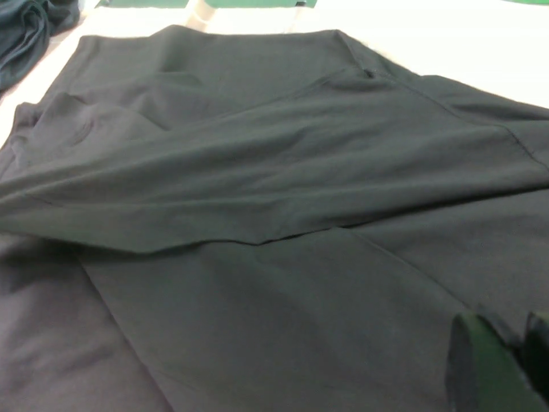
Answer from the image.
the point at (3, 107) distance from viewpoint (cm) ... 63
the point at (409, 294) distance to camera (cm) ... 36
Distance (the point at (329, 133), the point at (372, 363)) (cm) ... 21
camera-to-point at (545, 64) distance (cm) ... 47
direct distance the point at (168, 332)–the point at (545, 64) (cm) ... 40
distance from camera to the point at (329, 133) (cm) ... 47
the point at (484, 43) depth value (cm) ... 50
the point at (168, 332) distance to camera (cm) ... 39
